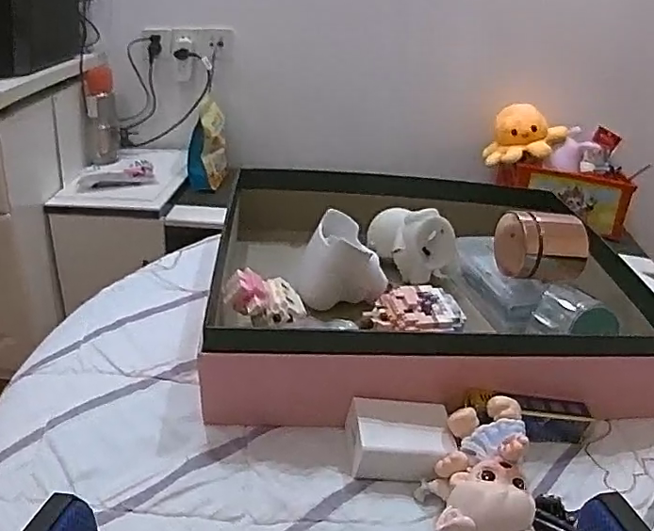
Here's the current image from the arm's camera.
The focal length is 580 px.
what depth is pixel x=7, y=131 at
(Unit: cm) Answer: Around 105.5 cm.
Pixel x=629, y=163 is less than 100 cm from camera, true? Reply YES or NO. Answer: NO.
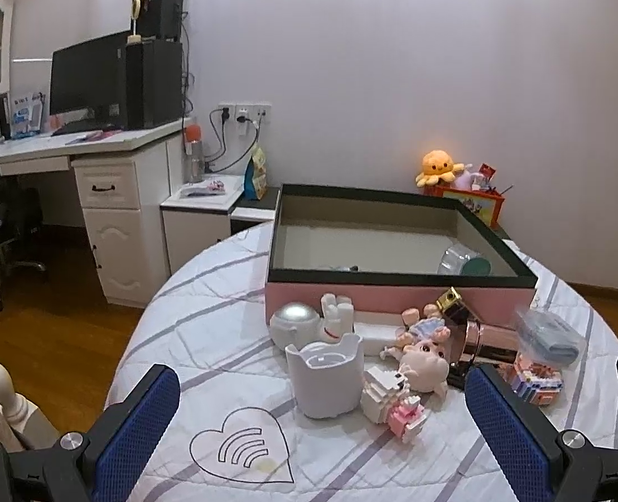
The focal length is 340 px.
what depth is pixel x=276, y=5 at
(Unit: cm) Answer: Around 121.4 cm.
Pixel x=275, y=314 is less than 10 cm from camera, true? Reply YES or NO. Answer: NO.
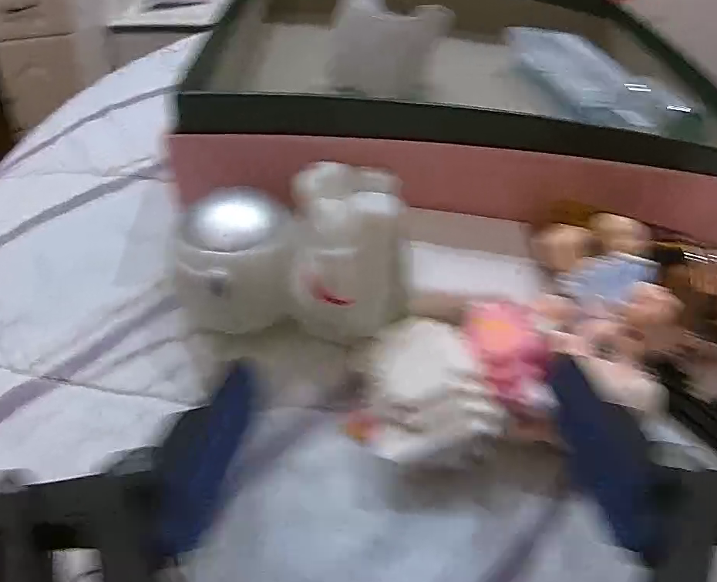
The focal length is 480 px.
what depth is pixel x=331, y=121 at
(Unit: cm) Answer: Around 13.6 cm.
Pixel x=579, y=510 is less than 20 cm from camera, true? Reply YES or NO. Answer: YES.
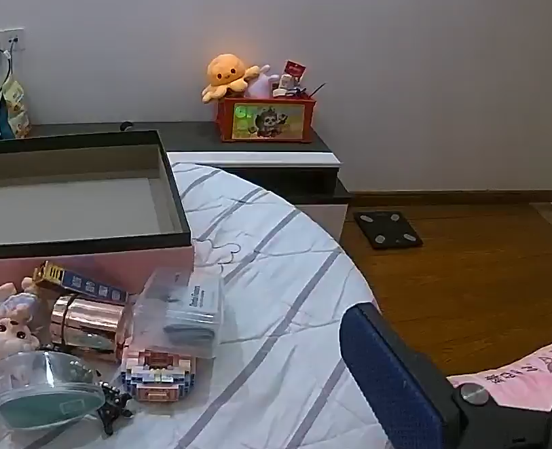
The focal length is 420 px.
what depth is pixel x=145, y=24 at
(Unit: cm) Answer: Around 132.2 cm.
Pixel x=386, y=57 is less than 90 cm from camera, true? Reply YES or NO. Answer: NO.
